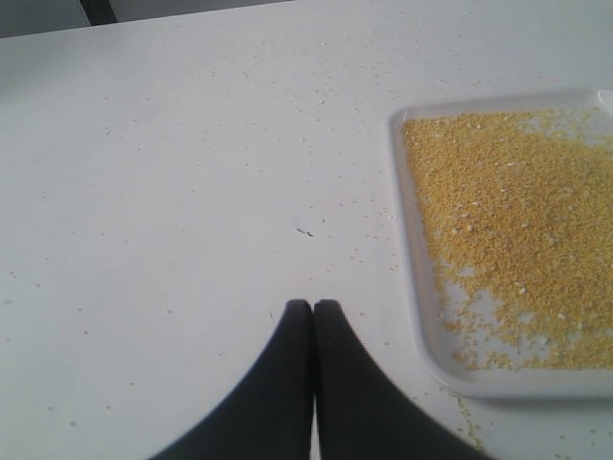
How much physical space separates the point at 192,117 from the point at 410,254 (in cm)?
27.3

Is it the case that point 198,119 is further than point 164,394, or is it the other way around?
point 198,119

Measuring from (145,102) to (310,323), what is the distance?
46.2 centimetres

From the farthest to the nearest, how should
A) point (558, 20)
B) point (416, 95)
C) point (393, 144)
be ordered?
point (558, 20) → point (416, 95) → point (393, 144)

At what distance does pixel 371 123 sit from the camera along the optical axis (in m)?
0.420

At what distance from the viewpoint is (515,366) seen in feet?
0.795

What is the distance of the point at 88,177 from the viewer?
41.6 centimetres

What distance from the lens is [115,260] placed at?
1.100 feet

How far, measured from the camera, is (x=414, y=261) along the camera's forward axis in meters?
0.298

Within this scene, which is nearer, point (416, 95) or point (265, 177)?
point (265, 177)

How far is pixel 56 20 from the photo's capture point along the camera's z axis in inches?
35.34

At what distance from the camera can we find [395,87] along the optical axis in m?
0.460

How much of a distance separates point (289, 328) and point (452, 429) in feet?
0.542

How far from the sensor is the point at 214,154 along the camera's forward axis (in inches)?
16.38

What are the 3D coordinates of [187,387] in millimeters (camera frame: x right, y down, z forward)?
(-64, 97, 257)

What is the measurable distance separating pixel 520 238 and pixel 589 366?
0.086 m

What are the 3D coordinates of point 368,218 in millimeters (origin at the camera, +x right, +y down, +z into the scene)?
(44, 7, 332)

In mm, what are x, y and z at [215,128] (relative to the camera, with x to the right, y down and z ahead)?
(-85, -76, 448)

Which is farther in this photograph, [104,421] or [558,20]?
[558,20]

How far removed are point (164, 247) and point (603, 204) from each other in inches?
11.65

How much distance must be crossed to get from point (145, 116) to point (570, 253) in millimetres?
397

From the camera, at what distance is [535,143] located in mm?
363

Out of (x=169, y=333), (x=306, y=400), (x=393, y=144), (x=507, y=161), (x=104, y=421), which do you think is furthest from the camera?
(x=393, y=144)
